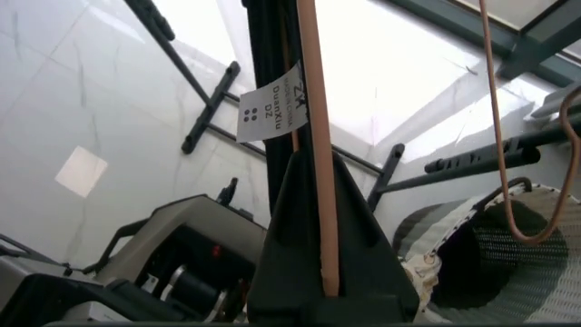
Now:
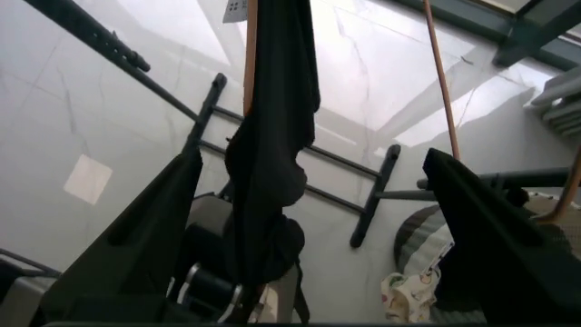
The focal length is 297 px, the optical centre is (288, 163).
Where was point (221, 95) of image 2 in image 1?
[233, 82]
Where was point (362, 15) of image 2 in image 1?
[375, 20]
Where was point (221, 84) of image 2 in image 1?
[235, 71]
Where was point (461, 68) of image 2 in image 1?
[467, 79]
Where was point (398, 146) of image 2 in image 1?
[403, 145]
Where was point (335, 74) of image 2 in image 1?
[346, 73]
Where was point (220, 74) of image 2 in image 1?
[234, 62]
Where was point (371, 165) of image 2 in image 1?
[375, 162]
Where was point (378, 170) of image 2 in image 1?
[381, 167]
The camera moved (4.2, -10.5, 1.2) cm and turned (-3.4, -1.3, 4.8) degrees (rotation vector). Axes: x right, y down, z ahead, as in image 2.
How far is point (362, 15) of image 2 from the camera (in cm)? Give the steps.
Match in image 1: (375, 20)
Lens distortion: small
With the camera's turn undone = (375, 20) rotated by (3.4, 1.3, -4.8) degrees = (372, -11)
Disparity in y = -11 − 15 = -26 px
Pixels from centre = -11 − 163 = -174 px
Depth = (focal length × move down − pixels from centre × move ahead) ÷ disparity = (297 × (-10.5) − (-174) × 1.2) ÷ (-26) = (-3118.5 − (-208.8)) ÷ (-26) = -2909.7 ÷ (-26) = 111.9 cm
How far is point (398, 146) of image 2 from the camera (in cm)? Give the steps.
Match in image 1: (403, 145)
Lens distortion: small
With the camera's turn undone = (403, 145) rotated by (3.4, 1.3, -4.8) degrees = (409, 117)
Disparity in y = 117 − 146 = -29 px
Pixels from centre = 117 − 163 = -46 px
Depth = (focal length × move down − pixels from centre × move ahead) ÷ disparity = (297 × (-10.5) − (-46) × 1.2) ÷ (-29) = (-3118.5 − (-55.2)) ÷ (-29) = -3063.3 ÷ (-29) = 105.6 cm
